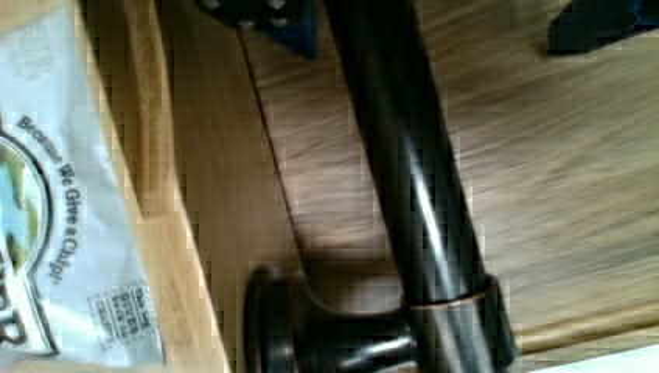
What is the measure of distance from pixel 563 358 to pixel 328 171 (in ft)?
0.386

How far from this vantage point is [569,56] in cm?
18.1

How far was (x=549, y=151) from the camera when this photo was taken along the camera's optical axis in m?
0.184

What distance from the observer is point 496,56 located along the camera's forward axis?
0.185 meters

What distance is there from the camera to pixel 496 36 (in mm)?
184

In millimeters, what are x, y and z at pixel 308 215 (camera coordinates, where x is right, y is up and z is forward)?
(-12, -14, 196)

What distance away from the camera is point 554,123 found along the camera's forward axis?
184 millimetres

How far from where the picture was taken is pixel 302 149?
19.5cm

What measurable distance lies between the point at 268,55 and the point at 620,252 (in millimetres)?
157

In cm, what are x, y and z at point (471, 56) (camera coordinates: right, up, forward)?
(5.2, 4.8, 18.6)

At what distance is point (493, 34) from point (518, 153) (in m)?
0.046

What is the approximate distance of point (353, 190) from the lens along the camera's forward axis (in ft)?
0.635

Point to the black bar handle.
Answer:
(412, 187)

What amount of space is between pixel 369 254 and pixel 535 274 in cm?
6.5

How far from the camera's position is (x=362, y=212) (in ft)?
0.635
